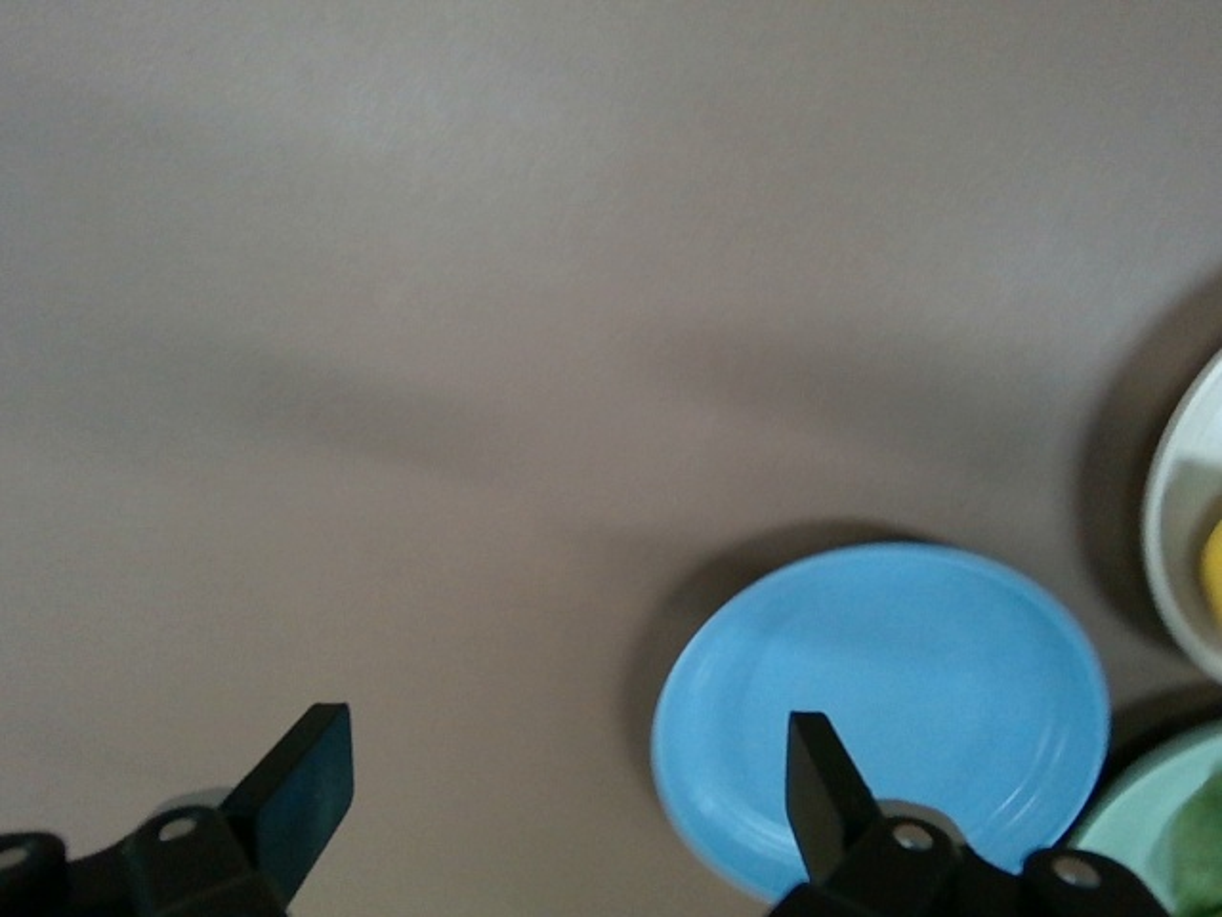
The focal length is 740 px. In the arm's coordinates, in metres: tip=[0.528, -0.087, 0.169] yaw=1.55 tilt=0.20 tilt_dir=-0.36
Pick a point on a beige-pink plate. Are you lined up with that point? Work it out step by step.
Beige-pink plate: at (1184, 518)
Going straight down, the gripper lands at: (620, 499)
Gap right in the image ≈ 0.234 m
Gap up in the image ≈ -0.002 m
Image right, in the arm's axes = (cos(yaw), sin(yaw)) = (cos(1.55), sin(1.55)) = (0.021, 1.000)
Image up, in the arm's axes = (-sin(yaw), cos(yaw)) = (-1.000, 0.021)
Move = gap right × image right + gap up × image up = 0.234 × (0.021, 1.000) + (-0.002) × (-1.000, 0.021) = (0.007, 0.234) m
Goal = tip + move = (0.528, -0.087) + (0.007, 0.234) = (0.535, 0.147) m
Distance to move = √(0.007² + 0.234²) = 0.234 m
Lined up (within 0.02 m)? 0.234 ≥ 0.02, so no
